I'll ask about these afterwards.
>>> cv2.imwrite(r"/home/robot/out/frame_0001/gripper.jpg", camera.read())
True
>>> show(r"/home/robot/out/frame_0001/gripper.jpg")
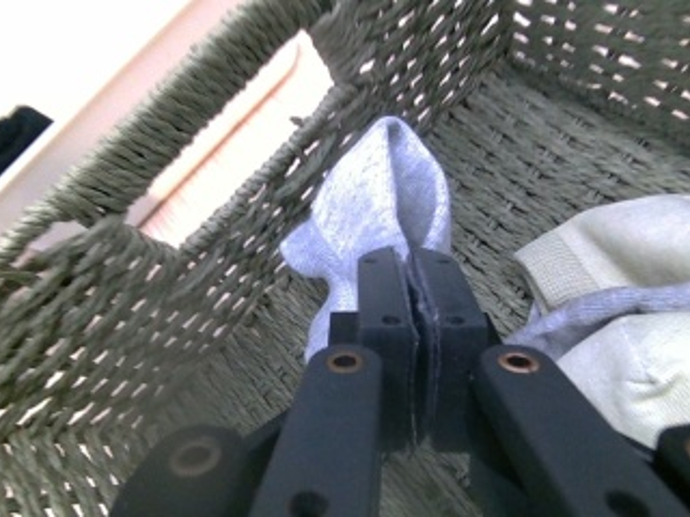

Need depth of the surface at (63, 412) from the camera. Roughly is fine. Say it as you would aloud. seventeen centimetres
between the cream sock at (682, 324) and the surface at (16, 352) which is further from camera the surface at (16, 352)
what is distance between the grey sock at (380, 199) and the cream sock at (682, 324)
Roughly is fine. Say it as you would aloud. nine centimetres
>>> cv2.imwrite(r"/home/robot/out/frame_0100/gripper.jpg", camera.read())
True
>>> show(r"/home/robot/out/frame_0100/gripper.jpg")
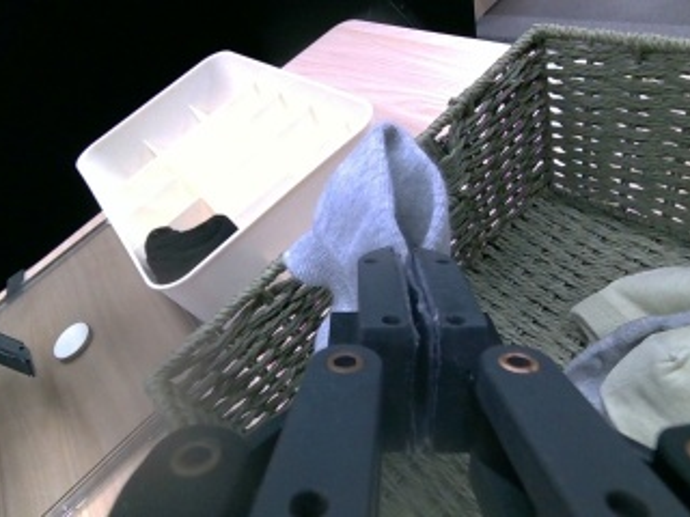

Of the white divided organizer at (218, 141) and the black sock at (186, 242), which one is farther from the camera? the white divided organizer
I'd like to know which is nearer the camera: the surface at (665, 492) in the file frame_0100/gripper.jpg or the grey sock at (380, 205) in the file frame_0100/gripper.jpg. the surface at (665, 492) in the file frame_0100/gripper.jpg
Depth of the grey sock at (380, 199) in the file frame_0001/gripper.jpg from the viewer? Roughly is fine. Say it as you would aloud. thirteen centimetres
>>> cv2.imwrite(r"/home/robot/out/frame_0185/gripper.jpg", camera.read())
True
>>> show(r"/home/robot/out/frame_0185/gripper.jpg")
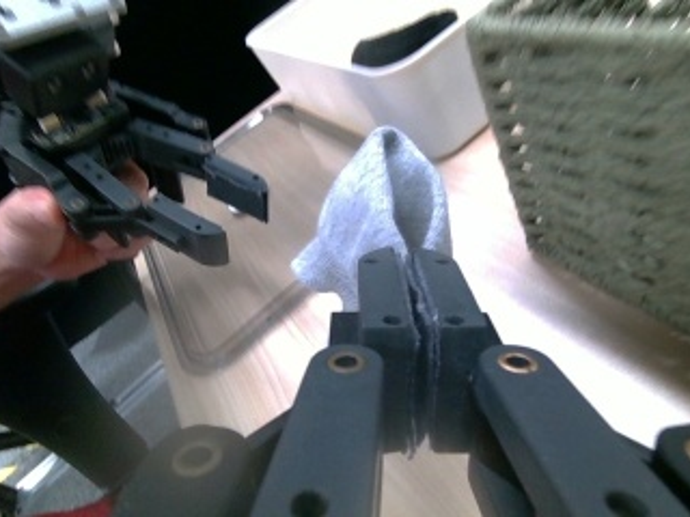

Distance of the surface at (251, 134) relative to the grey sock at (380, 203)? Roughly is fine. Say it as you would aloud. forty centimetres
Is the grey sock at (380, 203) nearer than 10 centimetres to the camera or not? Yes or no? no
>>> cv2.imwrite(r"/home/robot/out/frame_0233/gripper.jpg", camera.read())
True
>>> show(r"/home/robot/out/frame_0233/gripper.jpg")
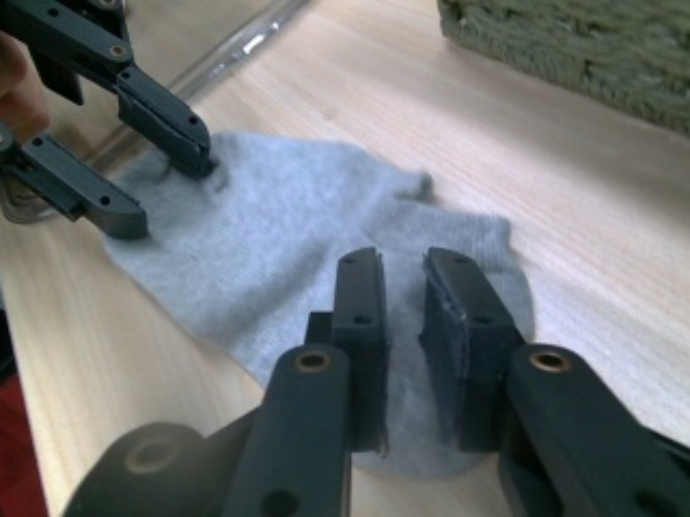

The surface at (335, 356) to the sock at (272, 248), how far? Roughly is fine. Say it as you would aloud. seven centimetres
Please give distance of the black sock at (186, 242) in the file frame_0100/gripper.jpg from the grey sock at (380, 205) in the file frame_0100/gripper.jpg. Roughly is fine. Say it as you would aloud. twenty-one centimetres
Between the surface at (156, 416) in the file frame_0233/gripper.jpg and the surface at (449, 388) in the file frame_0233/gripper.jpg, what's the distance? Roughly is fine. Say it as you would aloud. ten centimetres
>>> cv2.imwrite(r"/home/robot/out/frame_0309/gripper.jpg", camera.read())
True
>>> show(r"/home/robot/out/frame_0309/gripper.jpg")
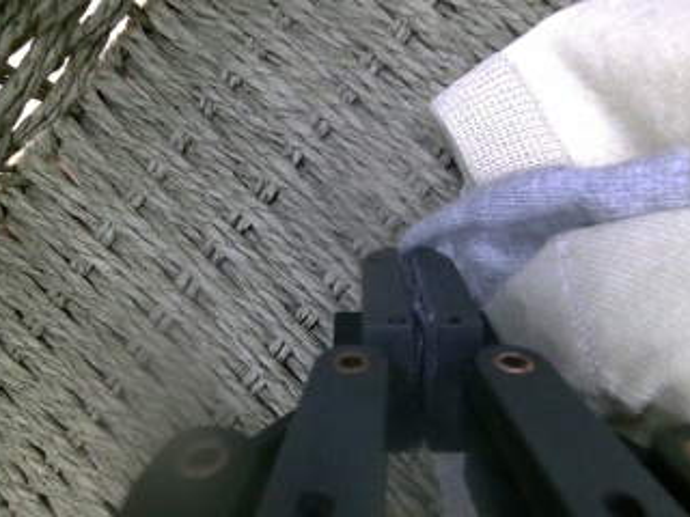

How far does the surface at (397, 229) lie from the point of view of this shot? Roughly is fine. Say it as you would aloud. eleven centimetres
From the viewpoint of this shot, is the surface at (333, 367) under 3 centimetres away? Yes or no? no
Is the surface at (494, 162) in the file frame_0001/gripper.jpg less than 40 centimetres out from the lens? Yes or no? yes
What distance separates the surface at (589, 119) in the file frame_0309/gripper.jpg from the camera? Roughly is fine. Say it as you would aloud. eight centimetres
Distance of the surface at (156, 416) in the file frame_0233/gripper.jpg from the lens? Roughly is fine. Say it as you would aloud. fourteen centimetres
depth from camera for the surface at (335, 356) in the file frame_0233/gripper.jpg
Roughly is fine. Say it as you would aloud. seven centimetres
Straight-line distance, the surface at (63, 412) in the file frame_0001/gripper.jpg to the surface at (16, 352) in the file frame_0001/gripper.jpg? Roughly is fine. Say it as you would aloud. four centimetres
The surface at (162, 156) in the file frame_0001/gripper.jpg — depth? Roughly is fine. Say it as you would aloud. thirteen centimetres
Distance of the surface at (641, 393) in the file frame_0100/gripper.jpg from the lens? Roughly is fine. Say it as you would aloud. eighteen centimetres
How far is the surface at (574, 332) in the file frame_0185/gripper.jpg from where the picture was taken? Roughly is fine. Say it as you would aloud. nineteen centimetres
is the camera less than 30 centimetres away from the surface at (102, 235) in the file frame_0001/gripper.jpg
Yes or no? yes
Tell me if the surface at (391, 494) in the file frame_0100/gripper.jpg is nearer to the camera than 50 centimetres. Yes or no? yes
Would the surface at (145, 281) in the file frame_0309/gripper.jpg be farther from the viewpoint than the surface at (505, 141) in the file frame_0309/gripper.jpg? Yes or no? yes
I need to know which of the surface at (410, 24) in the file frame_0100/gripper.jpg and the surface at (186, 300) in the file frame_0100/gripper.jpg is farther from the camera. the surface at (410, 24) in the file frame_0100/gripper.jpg
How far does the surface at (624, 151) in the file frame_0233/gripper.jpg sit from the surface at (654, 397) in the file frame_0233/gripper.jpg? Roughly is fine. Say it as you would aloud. seven centimetres
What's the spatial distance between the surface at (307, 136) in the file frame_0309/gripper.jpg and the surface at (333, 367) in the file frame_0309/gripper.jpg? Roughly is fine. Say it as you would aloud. seven centimetres
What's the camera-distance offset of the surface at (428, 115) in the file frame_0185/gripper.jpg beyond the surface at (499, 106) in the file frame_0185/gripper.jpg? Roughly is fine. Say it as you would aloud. twelve centimetres
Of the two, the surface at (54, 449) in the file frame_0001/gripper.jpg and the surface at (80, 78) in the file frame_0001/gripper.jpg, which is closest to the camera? the surface at (54, 449) in the file frame_0001/gripper.jpg
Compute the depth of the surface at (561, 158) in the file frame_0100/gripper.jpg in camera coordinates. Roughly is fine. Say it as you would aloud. twenty-nine centimetres
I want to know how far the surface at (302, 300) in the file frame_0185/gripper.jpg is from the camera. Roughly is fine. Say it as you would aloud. twenty-nine centimetres
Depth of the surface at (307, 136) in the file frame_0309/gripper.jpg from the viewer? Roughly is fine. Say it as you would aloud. eleven centimetres
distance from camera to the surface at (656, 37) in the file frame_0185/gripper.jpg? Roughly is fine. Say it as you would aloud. eleven centimetres
